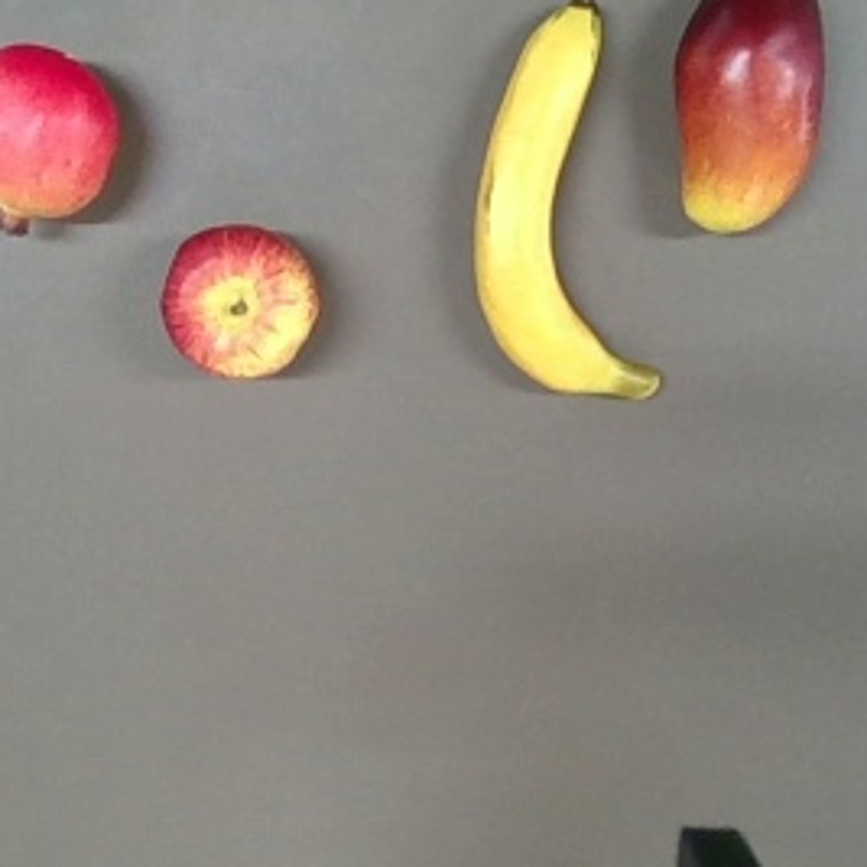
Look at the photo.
Q: Point to a banana.
A: x=547, y=209
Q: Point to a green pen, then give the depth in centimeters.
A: I can't answer that: there isn't a green pen in the photo.
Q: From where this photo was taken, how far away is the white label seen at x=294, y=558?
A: There isn't a white label in this view.
Q: Locate an apple and estimate the distance from the camera (centimeters).
A: x=241, y=300, 58.0 centimetres
